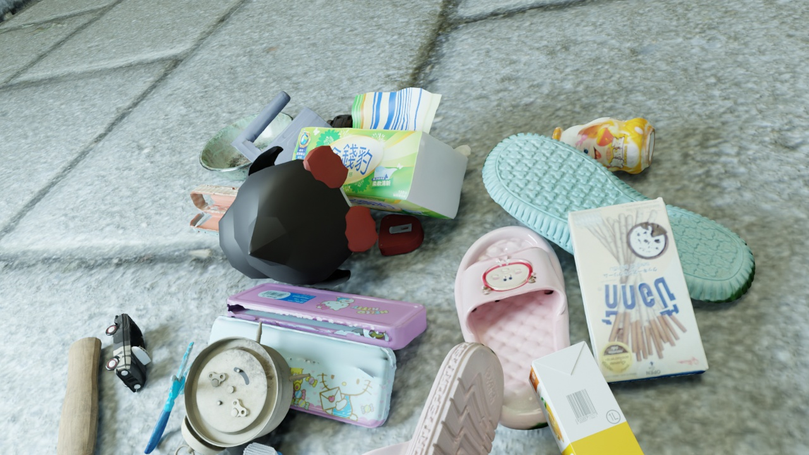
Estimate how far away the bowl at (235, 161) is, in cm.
91.2
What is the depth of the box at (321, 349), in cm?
57.2
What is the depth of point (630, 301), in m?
0.478
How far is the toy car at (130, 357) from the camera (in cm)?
64.0
